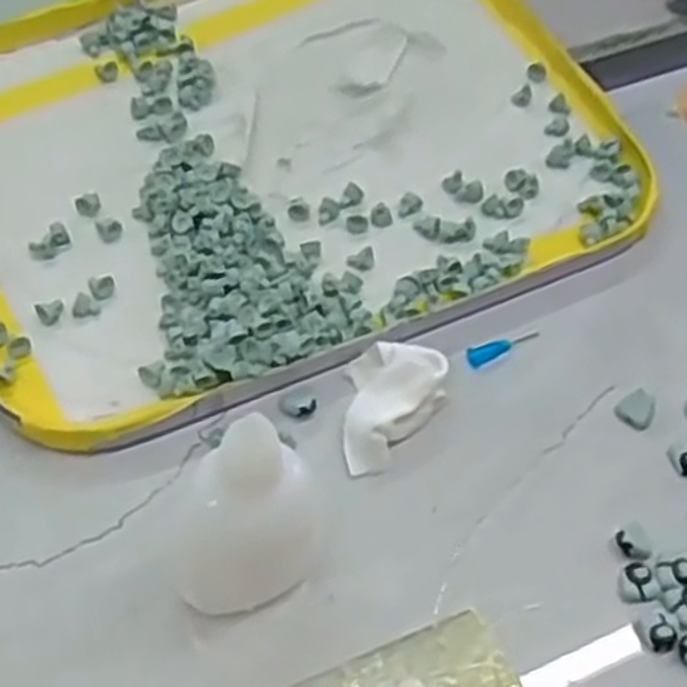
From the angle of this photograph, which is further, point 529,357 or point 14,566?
point 529,357

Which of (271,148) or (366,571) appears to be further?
(271,148)

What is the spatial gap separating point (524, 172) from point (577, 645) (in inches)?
7.46

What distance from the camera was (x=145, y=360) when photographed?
344 mm

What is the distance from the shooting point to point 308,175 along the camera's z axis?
39.8cm

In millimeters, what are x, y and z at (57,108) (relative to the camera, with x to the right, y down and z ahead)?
(-118, -97, 410)

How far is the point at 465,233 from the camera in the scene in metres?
0.387

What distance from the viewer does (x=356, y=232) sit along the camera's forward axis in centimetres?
38.7

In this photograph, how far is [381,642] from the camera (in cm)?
29.7

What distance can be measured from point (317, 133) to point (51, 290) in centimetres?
12.8

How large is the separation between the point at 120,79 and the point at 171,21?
0.130ft

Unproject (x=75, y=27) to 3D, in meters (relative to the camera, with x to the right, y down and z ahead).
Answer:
(-0.116, -0.136, 0.431)

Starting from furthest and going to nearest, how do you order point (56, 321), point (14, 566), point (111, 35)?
point (111, 35)
point (56, 321)
point (14, 566)

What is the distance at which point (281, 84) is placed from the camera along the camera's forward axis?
42.2 cm

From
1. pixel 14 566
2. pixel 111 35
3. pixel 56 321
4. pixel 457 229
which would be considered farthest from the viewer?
pixel 111 35

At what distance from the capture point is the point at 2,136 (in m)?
0.398

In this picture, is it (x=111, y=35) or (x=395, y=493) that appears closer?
(x=395, y=493)

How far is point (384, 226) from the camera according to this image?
38.9 centimetres

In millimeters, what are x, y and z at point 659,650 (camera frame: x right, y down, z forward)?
(96, 94, 304)

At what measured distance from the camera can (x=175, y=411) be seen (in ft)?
1.073

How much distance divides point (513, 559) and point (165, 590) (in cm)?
11.1

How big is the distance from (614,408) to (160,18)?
25.3 centimetres

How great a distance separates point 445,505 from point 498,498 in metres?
0.018
